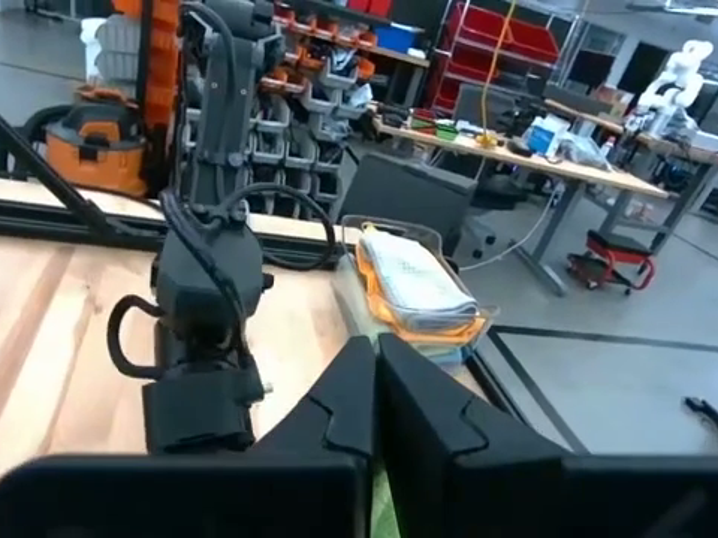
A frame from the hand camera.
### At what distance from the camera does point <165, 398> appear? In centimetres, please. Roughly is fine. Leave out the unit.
29

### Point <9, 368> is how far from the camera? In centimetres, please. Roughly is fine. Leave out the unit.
45

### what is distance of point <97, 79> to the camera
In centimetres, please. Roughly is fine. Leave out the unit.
237

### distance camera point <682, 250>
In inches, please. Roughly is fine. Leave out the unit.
188

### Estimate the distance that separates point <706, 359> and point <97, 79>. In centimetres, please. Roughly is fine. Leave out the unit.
370

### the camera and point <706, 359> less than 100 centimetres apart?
nope

